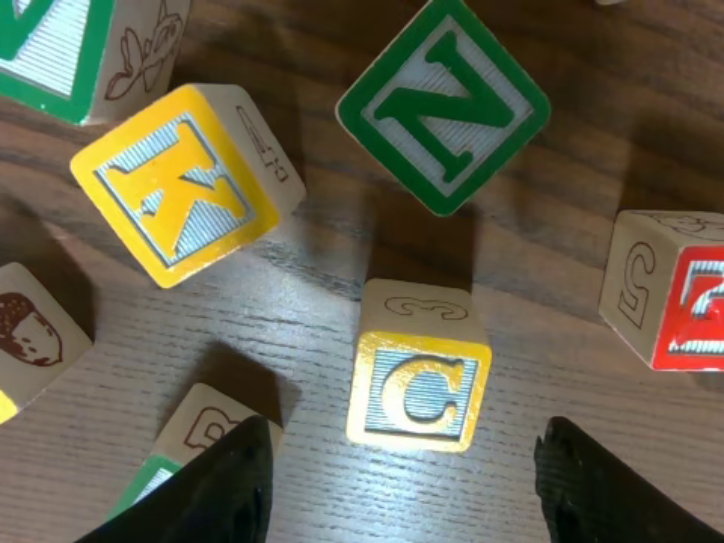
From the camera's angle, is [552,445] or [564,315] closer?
[552,445]

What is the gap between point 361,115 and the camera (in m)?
0.089

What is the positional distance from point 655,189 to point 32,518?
0.215 m

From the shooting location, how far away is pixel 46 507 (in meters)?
0.166

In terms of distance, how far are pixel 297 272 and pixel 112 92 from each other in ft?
0.192

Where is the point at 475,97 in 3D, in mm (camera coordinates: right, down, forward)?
(20, -31, 86)

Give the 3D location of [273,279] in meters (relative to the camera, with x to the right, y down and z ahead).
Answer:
(-0.023, 0.002, 0.134)

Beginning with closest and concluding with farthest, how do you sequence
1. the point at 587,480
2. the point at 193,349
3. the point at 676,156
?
1. the point at 587,480
2. the point at 676,156
3. the point at 193,349

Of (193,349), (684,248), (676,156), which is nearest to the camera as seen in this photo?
(684,248)

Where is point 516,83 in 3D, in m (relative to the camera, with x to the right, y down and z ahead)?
(0.028, -0.033, 0.085)

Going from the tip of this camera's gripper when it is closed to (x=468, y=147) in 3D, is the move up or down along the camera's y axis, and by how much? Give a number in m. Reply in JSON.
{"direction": "up", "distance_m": 0.057}

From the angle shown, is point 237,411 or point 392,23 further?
point 237,411

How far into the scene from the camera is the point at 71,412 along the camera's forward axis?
0.153 m

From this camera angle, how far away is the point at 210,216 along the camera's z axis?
0.097 metres

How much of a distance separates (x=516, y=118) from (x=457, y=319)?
0.048m

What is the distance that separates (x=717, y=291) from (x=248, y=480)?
100mm

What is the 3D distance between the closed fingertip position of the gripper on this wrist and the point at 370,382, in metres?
0.017

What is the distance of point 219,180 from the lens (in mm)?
94

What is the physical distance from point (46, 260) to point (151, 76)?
0.201ft

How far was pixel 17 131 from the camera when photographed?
12.4cm

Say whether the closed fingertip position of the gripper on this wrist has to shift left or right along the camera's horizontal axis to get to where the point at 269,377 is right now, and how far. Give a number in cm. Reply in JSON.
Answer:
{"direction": "left", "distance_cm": 3.3}

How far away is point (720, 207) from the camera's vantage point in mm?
121

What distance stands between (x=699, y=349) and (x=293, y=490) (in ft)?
0.408

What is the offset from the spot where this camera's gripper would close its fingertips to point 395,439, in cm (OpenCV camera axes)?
(0.1, 0.5, 1.9)

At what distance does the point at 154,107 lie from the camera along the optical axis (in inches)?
3.57

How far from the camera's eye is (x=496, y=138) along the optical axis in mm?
89
